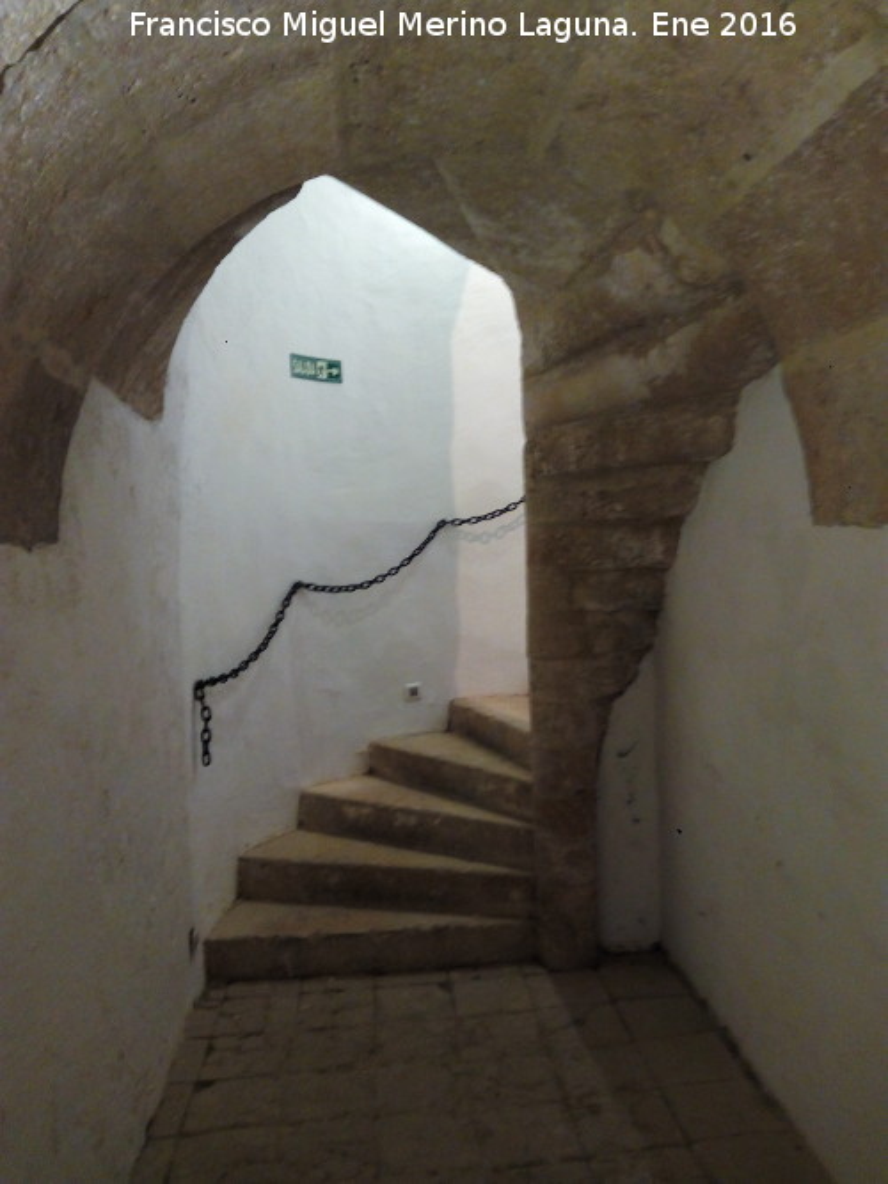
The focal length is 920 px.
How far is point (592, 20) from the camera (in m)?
1.50
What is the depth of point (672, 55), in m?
1.53
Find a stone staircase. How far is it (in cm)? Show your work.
Position in the image: (396, 860)
Edge pixels: (208, 977), (528, 774)
Size in the image = √((528 - 208)² + (977 - 774)²) = 379 px
Actual size ≈ 126.6 cm
Distance = focal length × actual size / size in the image = 920 × 126.6 / 379 = 307.3 cm
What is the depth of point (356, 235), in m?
3.86
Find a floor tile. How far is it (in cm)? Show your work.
Position in the image: (721, 1108)
Edge pixels: (670, 1103), (782, 1115)
Size in the image = √((782 - 670)² + (1115 - 1103)²) = 113 px
Actual size ≈ 27.7 cm
Distance = focal length × actual size / size in the image = 920 × 27.7 / 113 = 225.5 cm
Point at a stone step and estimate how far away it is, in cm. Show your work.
Position in the image: (354, 941)
Edge pixels: (205, 945), (531, 938)
Size in the image = √((531 - 205)² + (945 - 938)²) = 326 px
Actual size ≈ 102.8 cm
Distance = focal length × actual size / size in the image = 920 × 102.8 / 326 = 290.1 cm
